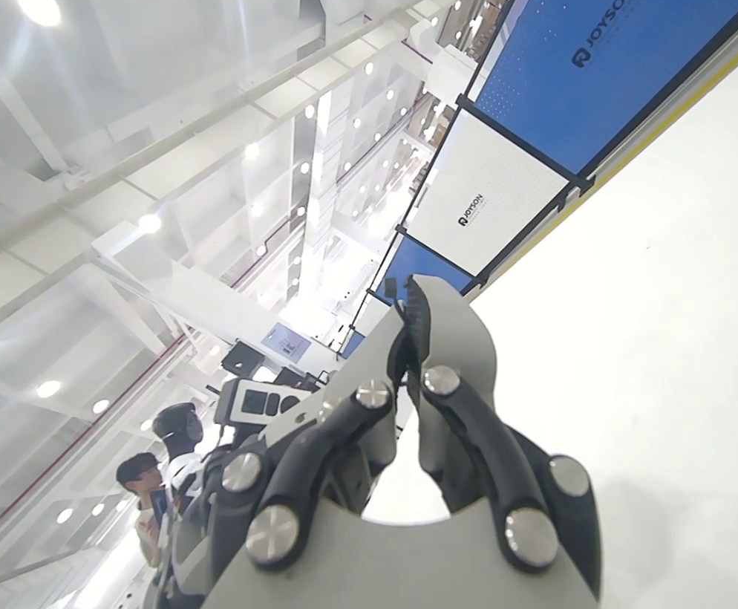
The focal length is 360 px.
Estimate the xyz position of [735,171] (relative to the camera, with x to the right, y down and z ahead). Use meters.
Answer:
(0.302, -0.110, 0.234)

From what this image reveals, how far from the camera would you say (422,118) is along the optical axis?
9.657 meters

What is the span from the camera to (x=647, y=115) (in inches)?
71.42

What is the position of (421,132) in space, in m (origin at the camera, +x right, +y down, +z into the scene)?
(1.677, -5.015, 9.638)

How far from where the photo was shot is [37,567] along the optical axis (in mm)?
7968

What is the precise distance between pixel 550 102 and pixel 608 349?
2.410 meters

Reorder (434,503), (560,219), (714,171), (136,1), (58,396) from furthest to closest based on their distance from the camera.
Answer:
(58,396) > (136,1) > (560,219) > (434,503) > (714,171)

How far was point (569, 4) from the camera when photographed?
1649mm

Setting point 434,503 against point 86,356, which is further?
point 86,356

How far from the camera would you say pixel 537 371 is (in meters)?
0.355

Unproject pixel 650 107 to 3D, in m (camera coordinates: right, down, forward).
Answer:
(1.694, -1.179, 1.779)

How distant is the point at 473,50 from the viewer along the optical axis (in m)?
9.853

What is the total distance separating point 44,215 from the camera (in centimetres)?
607.8

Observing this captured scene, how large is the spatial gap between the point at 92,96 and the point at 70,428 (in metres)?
6.578

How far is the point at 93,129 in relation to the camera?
6.451 meters

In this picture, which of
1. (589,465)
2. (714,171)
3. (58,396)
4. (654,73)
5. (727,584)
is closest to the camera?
(727,584)

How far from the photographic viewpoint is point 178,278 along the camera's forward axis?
631.5 cm

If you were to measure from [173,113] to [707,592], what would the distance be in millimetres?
8944

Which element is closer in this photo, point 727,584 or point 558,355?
point 727,584

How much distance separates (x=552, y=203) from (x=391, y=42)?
8.506 m

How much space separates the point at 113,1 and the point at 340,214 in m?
5.368

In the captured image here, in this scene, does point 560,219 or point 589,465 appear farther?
point 560,219

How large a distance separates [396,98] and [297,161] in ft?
11.612
